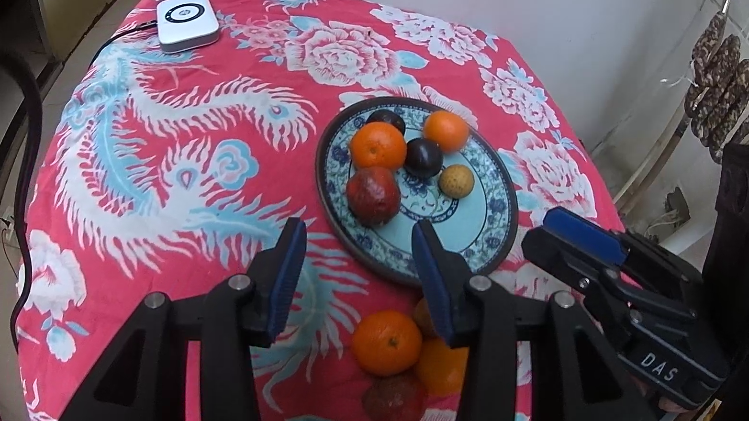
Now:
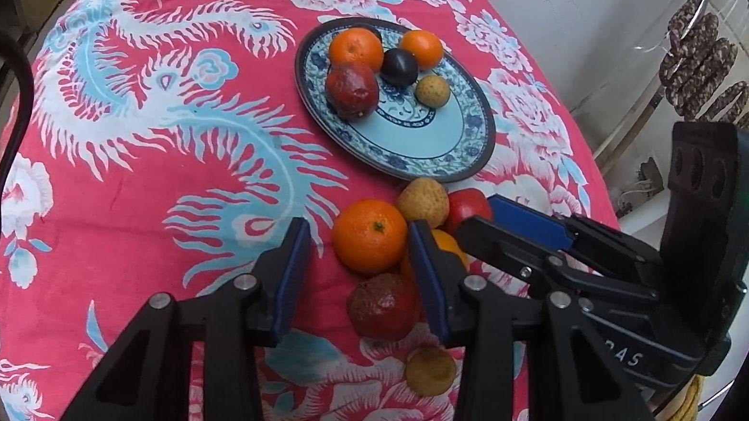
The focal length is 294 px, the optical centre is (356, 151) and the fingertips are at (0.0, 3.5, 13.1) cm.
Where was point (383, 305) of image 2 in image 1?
[392, 406]
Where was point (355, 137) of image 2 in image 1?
[376, 242]
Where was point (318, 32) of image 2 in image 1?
[339, 120]
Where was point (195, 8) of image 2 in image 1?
[213, 89]
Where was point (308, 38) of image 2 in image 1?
[329, 129]
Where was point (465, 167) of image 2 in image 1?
[484, 263]
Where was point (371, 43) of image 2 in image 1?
[393, 140]
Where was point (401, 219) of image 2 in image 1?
[416, 332]
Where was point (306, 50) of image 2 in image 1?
[327, 146]
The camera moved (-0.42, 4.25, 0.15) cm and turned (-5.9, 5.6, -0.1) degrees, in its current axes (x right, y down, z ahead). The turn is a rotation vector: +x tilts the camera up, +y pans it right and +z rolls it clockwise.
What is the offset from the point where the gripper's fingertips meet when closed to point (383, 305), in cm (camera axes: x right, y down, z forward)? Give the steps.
Same point in image 1: (392, 406)
Lens distortion: too large to triangulate
Depth ≈ 10.2 cm
Right of the camera ≈ 1.0 cm
Down from the camera ≈ 6.0 cm
Offset = (right, down, depth) - fingertips = (1.0, 6.0, 10.2) - (0.0, 3.5, 13.1) = (1.0, 2.5, -2.9) cm
Between the fingers? maybe
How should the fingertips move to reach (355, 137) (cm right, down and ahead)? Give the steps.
Same point in image 1: (376, 242)
Lens distortion: small
Corrected for the turn = (376, 242) rotated by (5.9, -5.6, 0.1) degrees = (347, 210)
Parallax in y = 210 - 137 = 73 px
Pixels from centre = 210 - 151 = 59 px
Depth = (focal length × move down - pixels from centre × move ahead) / parallax = (294 × 4.25 - 59 × 0.15) / 73 = (1249.5 - 8.85) / 73 = 1240.65 / 73 = 17.0 cm
Right of the camera = (x - centre x) × depth / focal length = (355 - 356) × 17.0 / 294 = -0.1 cm
Down from the camera = (y - centre y) × depth / focal length = (137 - 151) × 17.0 / 294 = -0.8 cm
Offset = (right, down, depth) - fingertips = (-0.1, -0.8, 17.0) - (0.0, 3.5, 13.1) = (-0.1, -4.3, 3.9) cm
Between the fingers? no
